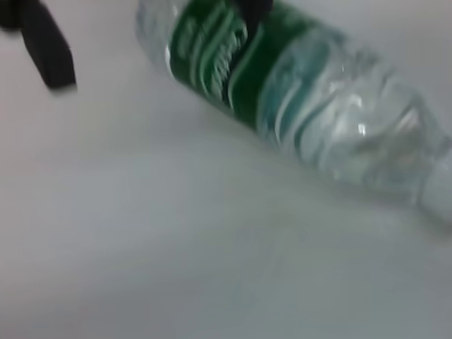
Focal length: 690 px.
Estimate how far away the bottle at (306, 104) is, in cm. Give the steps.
Physical size ≈ 5.6 cm
Opposite edges: (280, 150), (345, 36)
Size in pixels = √((345 − 280)² + (150 − 36)²) = 131 px
Depth = focal length × physical size ÷ size in pixels = 690 × 5.6 ÷ 131 = 29.5 cm
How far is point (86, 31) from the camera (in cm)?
38.7
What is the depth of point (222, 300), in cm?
30.8
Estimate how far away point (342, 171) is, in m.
0.295
